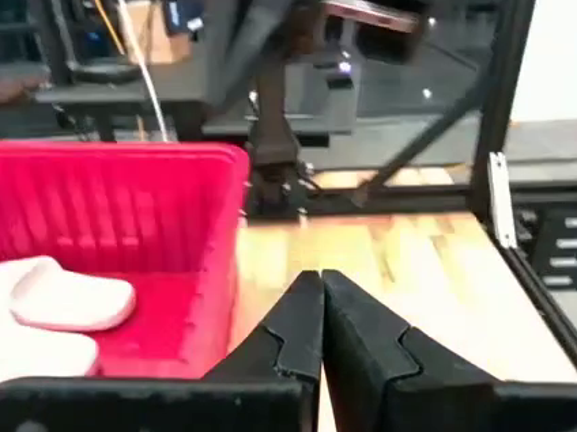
1. In this picture, how far from the camera is pixel <21, 227>?
0.606 m
2. Give the depth of pixel <274, 338> relative to the camera.
0.070 m
3. I'd like the distance from the camera to pixel <324, 101>.
1.147 m
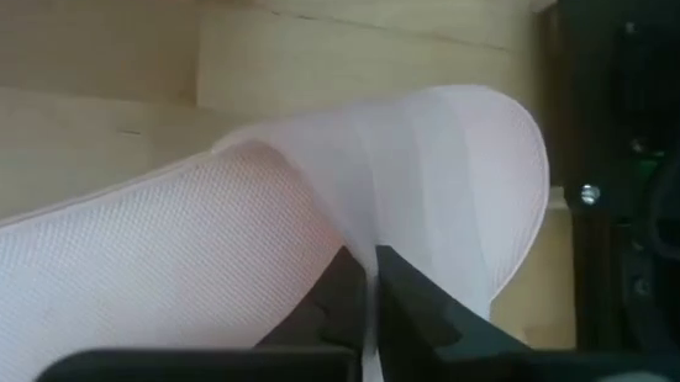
4. In this picture, how far from the camera is pixel <618, 28>?
0.192 m
5. Give the depth of pixel <64, 35> relative to the camera.
0.154 m
6. I'd like the distance from the camera to pixel <585, 48>.
0.190 m
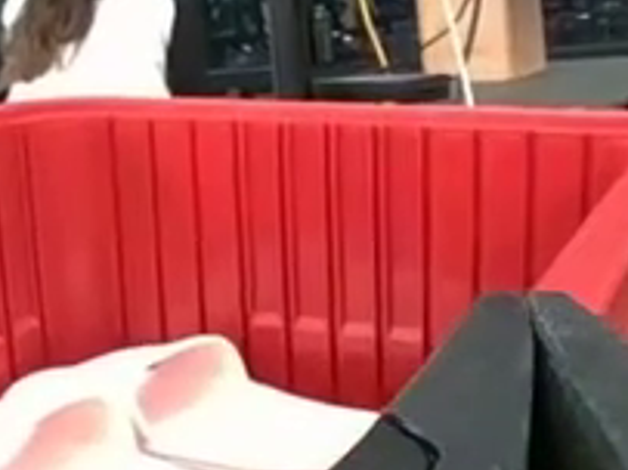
7. In this picture, how far from the camera is pixel <85, 431>?
0.559 m
8. Give the depth of pixel <4, 409> relative to the camera.
0.578 m
9. I'd like the distance from the camera to pixel <419, 187>.
0.610 m
